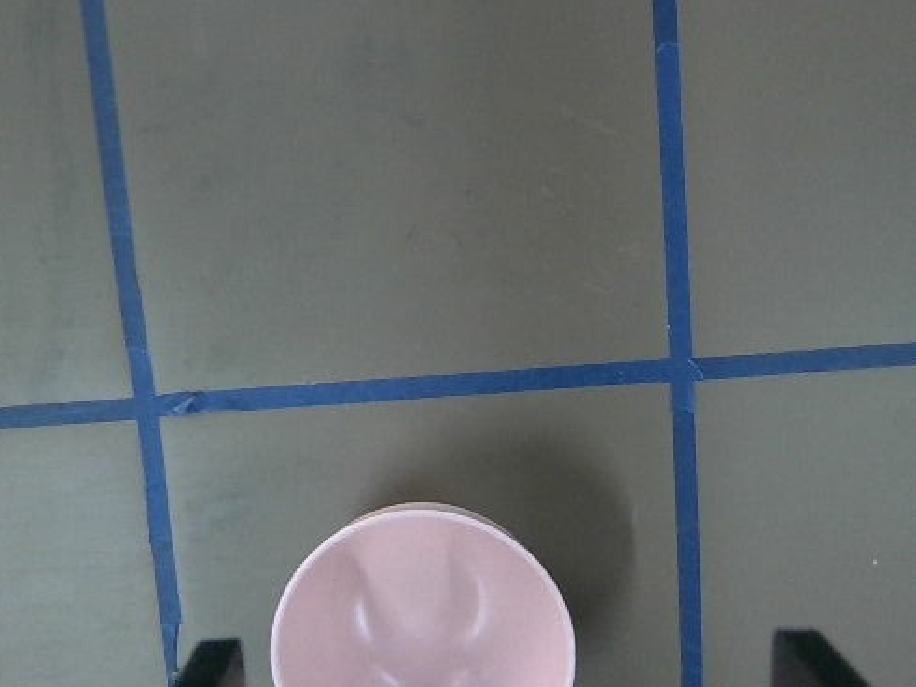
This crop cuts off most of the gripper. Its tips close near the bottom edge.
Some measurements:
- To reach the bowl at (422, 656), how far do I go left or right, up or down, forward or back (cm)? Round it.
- 2cm to the left, 11cm down and 22cm forward, gripper frame.
